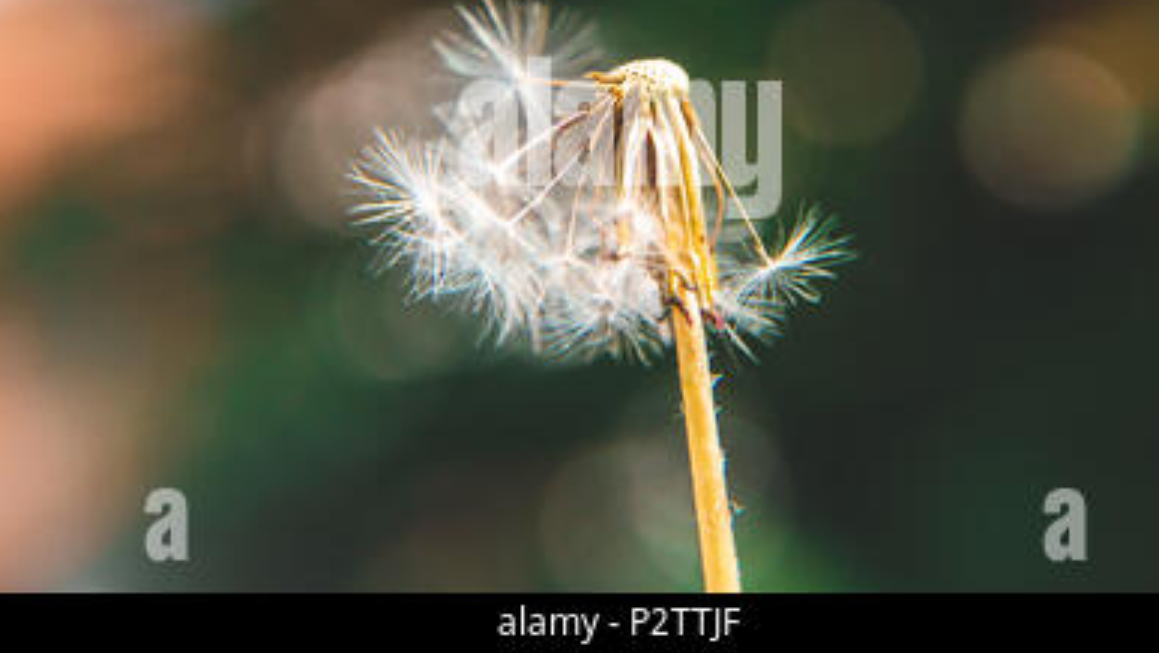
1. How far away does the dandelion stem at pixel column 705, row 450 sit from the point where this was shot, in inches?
4.4 in
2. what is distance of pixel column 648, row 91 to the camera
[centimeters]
13.0 cm
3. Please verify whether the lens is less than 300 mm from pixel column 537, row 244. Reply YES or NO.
YES
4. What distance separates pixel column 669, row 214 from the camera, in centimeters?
13.0 cm
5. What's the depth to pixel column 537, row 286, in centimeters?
16.3 cm
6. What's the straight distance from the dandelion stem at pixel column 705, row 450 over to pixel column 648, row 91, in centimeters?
3.4 cm
